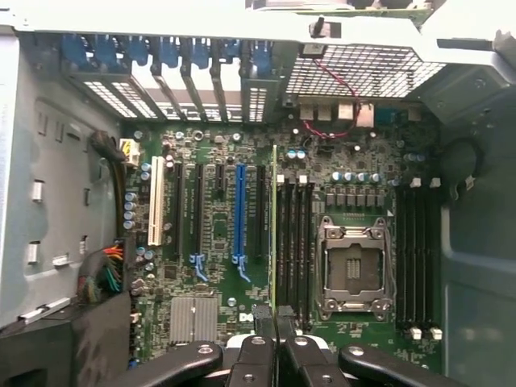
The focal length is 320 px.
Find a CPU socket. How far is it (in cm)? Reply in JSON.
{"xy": [353, 266], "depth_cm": 31.8}
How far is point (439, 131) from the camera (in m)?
0.33
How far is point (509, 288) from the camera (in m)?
0.24
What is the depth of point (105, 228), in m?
0.29
